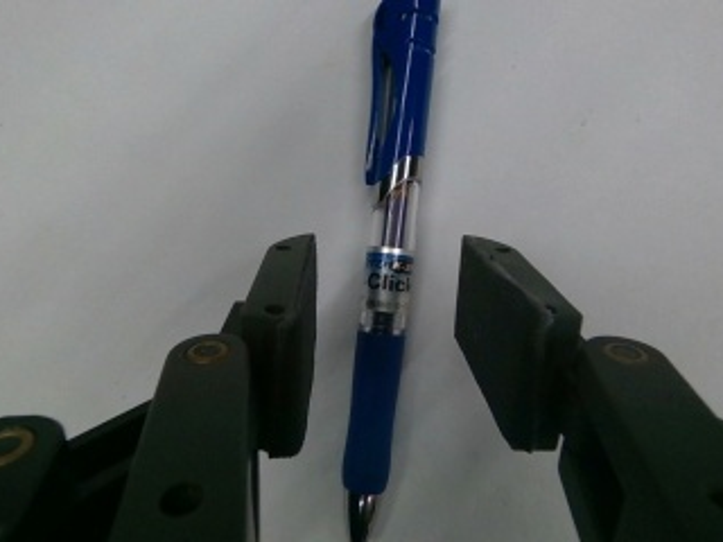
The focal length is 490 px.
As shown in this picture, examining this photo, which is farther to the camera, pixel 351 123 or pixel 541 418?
pixel 351 123

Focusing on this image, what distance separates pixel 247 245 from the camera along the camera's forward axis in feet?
0.425

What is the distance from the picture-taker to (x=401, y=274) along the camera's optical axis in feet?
0.386

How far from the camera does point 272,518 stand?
129 mm

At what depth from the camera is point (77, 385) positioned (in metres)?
0.132

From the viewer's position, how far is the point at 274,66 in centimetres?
12.9

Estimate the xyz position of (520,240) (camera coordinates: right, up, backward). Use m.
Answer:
(0.041, 0.008, -0.126)

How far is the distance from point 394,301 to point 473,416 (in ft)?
0.124

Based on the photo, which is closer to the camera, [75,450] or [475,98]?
[75,450]

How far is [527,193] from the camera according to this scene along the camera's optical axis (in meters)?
0.126

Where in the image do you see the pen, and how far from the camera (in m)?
(389,281), 0.117 m

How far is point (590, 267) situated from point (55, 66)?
0.501 feet

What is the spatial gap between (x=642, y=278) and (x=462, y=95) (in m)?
0.065

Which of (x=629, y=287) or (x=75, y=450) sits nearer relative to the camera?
(x=75, y=450)

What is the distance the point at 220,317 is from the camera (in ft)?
0.425

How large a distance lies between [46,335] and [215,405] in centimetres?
9.9

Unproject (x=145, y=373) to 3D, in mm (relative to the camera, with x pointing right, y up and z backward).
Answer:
(-58, -28, -131)

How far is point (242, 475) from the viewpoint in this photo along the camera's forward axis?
51 mm
